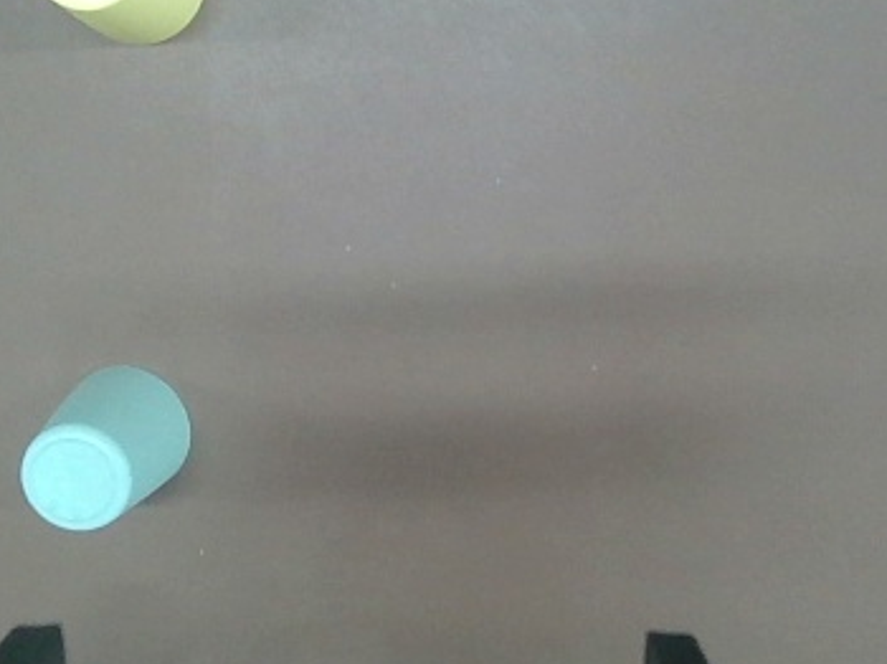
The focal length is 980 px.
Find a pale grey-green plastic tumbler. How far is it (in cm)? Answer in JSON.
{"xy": [115, 439], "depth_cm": 48.9}
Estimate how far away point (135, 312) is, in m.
0.558
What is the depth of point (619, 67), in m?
0.530
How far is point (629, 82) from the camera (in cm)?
53.2
